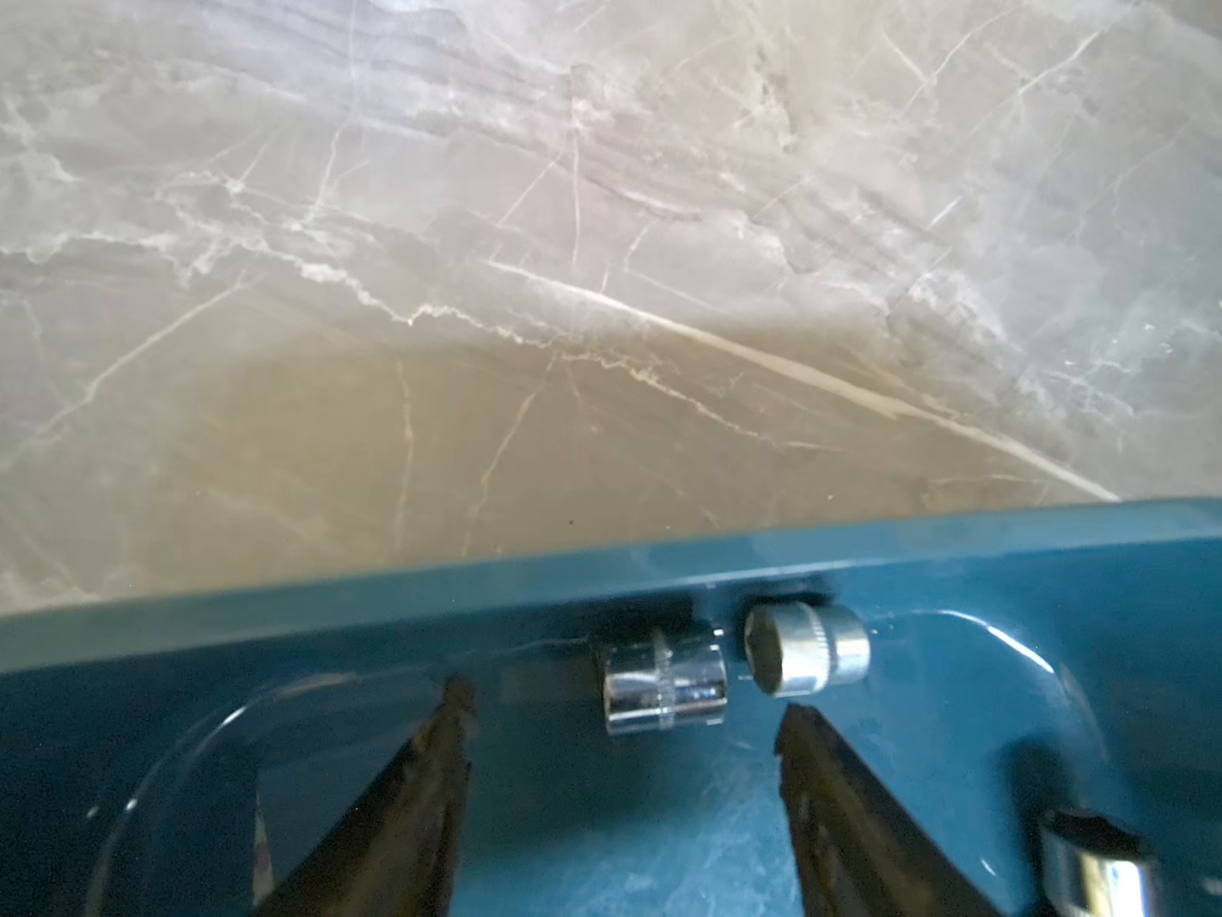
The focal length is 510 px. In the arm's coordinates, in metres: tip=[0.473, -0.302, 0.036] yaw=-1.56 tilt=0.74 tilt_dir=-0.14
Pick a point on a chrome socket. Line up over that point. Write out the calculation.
Chrome socket: pixel (661, 689)
Spot straight below the gripper: (612, 726)
Error right in the image ≈ 0.009 m
Error up in the image ≈ 0.006 m
Image right, in the arm's axes = (cos(yaw), sin(yaw)) = (cos(-1.56), sin(-1.56)) = (0.011, -1.000)
Image up, in the arm's axes = (-sin(yaw), cos(yaw)) = (1.000, 0.011)
Move = error right * image right + error up * image up = 0.009 * (0.011, -1.000) + 0.006 * (1.000, 0.011) = (0.006, -0.009) m
Goal = tip + move = (0.473, -0.302) + (0.006, -0.009) = (0.479, -0.311) m
Distance to move = sqrt(0.006^2 + (-0.009)^2) = 0.011 m
Lined up to begin with (within 0.02 m)? 0.011 < 0.02, so yes
